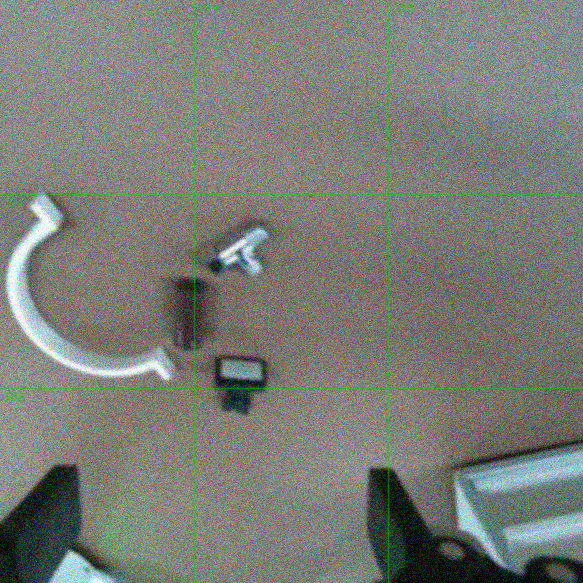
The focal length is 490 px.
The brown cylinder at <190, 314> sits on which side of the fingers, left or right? left
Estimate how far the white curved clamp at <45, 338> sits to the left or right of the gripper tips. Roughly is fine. left: 19 cm
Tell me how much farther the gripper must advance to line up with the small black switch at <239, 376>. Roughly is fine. 30 cm
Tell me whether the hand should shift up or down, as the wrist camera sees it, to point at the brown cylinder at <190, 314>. up
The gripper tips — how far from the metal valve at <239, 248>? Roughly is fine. 28 cm
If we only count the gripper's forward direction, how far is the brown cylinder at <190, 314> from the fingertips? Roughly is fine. 28 cm
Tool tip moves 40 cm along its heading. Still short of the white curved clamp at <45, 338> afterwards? no
